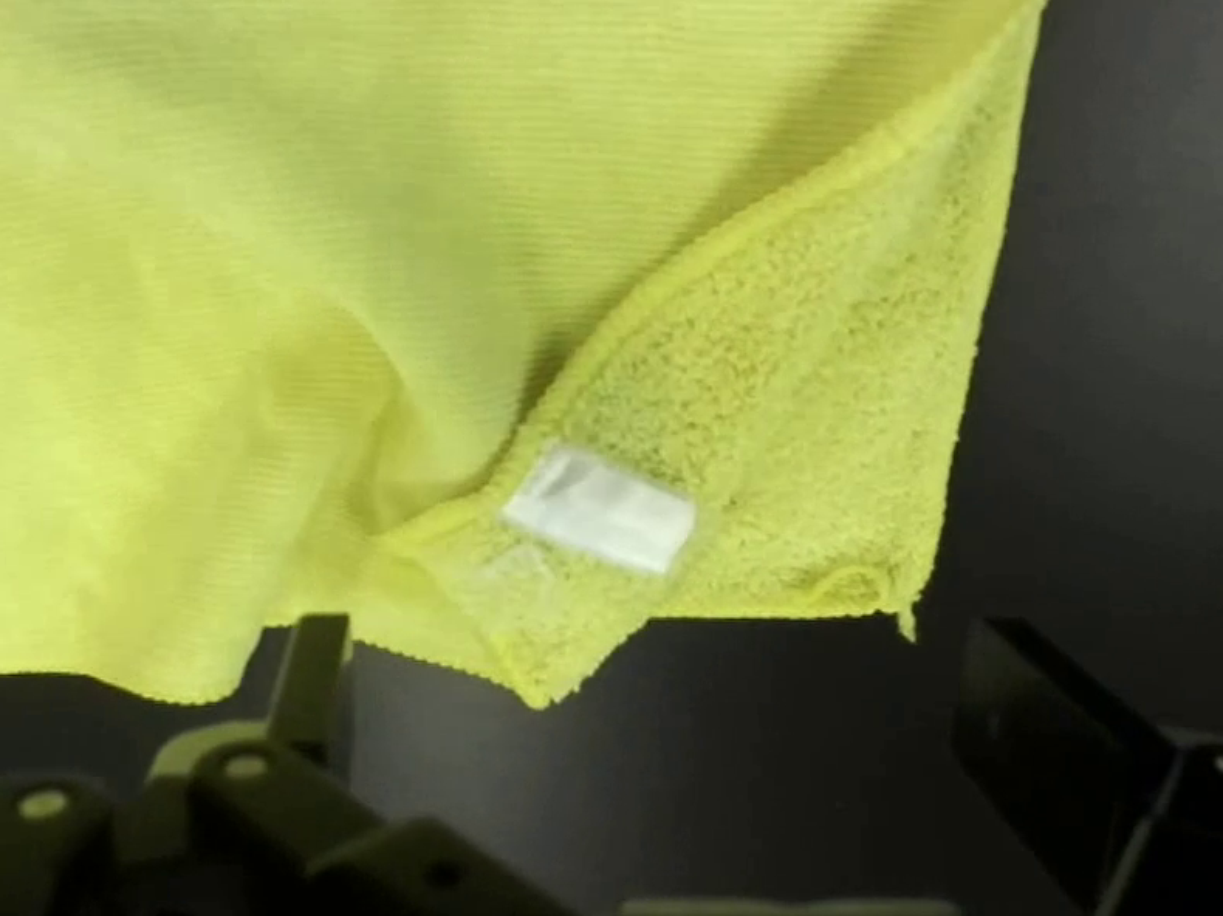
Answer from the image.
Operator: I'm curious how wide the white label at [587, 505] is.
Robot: 1.8 centimeters
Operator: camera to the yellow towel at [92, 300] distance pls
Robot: 21.7 centimeters
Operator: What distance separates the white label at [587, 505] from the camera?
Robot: 21.4 centimeters
